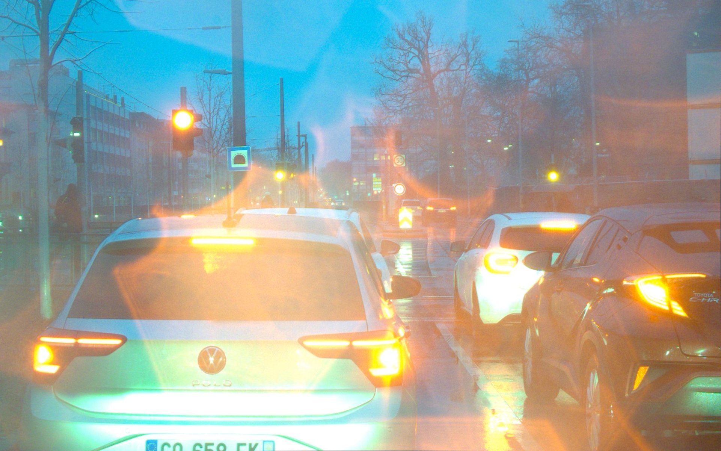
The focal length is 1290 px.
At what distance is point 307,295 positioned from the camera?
518 centimetres

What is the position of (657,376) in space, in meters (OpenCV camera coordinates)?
(1.56, 0.80, 6.71)

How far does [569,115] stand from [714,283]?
23.7 feet

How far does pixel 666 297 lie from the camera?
6.80 m

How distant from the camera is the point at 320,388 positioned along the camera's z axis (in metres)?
5.17

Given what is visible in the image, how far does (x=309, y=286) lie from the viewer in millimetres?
5180

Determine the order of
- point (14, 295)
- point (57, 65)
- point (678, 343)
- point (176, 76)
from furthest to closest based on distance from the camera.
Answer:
point (176, 76), point (14, 295), point (57, 65), point (678, 343)

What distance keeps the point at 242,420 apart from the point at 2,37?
397 inches

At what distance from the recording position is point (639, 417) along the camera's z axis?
6.73 metres

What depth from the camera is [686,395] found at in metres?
6.63

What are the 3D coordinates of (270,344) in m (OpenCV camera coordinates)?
(-0.35, 0.49, 5.15)

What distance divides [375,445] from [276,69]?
27.0 metres

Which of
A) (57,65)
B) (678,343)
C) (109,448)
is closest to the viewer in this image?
(109,448)

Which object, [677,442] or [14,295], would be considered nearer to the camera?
[677,442]

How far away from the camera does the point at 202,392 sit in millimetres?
5157

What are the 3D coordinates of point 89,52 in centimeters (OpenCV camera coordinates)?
(-306, -191, 1468)

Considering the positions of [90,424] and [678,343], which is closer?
[90,424]

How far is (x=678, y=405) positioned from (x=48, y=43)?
981 cm

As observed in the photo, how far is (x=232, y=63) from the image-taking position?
31.6m

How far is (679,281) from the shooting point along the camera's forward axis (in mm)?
6754

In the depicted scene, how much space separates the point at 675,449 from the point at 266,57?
25.7 m

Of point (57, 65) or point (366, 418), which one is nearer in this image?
point (366, 418)

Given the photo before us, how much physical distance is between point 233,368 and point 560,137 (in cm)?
910
